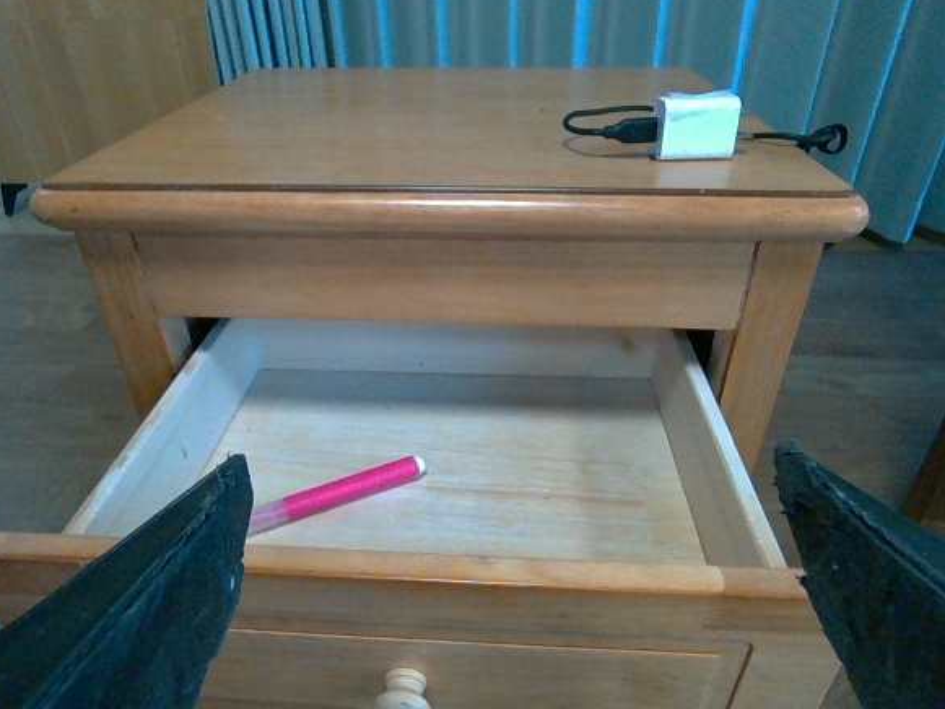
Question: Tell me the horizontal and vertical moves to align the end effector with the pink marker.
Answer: Move the gripper 11.0 centimeters to the left and 23.6 centimeters down.

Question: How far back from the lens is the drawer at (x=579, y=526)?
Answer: Depth: 40.7 centimeters.

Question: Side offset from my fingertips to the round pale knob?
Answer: My estimate is 2.8 centimeters to the left.

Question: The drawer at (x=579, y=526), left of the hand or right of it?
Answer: Confirmed: right.

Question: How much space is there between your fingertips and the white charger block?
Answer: My estimate: 34.6 centimeters.

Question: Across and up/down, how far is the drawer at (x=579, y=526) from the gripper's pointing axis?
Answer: To center the drawer at (x=579, y=526) on the tool axis, the gripper moves 7.1 centimeters to the right and 24.3 centimeters down.

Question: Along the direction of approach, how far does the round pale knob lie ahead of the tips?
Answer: Around 8.9 centimeters to go.

